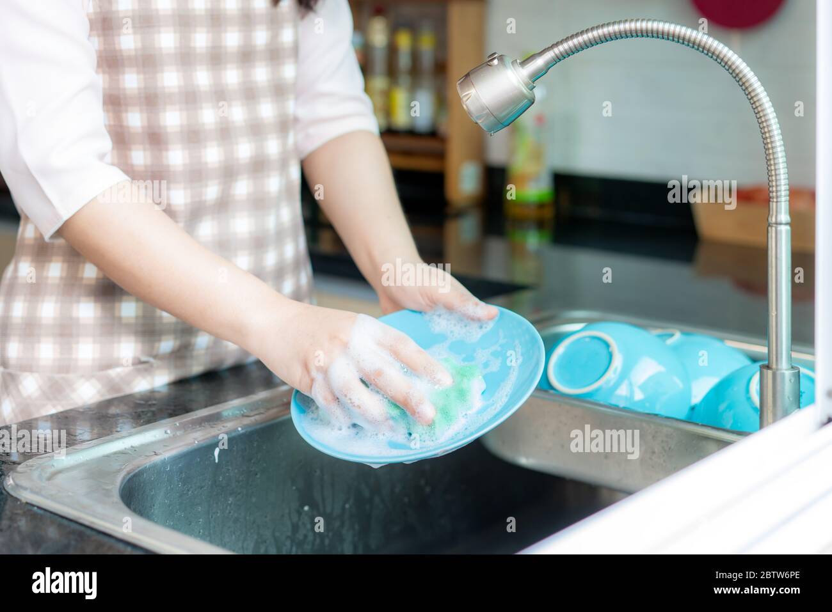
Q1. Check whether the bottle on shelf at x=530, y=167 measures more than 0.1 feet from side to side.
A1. yes

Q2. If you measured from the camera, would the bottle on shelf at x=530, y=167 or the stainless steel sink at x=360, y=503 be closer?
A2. the stainless steel sink

